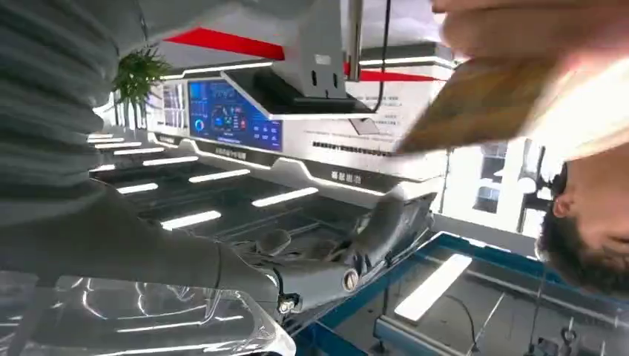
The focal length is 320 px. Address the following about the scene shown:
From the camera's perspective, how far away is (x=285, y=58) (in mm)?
1061

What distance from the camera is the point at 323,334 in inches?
88.86

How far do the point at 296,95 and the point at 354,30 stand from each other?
1.825 ft

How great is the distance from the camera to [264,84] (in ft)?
3.432

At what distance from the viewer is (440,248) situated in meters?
3.878

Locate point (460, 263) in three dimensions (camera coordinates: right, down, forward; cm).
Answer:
(156.3, 90.0, 343.8)

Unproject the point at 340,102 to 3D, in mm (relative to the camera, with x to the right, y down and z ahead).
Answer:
(90, -270, 1120)

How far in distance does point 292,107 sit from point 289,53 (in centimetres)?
19.7

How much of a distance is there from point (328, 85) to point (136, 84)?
1983mm

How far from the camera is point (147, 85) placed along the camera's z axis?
2.473m

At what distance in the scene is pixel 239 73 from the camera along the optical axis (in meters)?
1.078

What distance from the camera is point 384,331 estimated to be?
7.763 feet

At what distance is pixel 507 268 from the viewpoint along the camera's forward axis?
360.2 centimetres

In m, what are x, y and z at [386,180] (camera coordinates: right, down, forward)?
(1.244, 0.007, 5.574)

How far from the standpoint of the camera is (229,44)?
924mm

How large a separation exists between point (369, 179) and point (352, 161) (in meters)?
0.478
